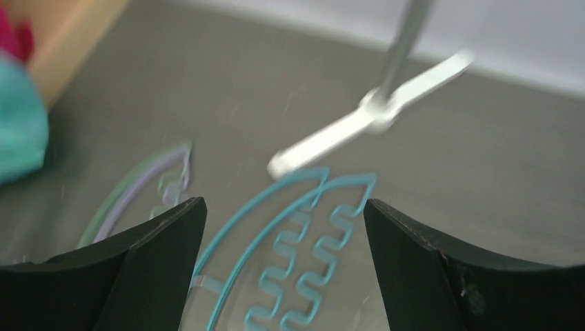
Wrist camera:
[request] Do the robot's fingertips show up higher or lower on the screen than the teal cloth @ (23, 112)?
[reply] In the picture, the robot's fingertips appear lower than the teal cloth @ (23, 112).
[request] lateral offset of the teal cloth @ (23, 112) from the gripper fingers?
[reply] Maybe 0.312 metres left.
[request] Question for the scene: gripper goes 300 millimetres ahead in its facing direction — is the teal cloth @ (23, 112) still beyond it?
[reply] no
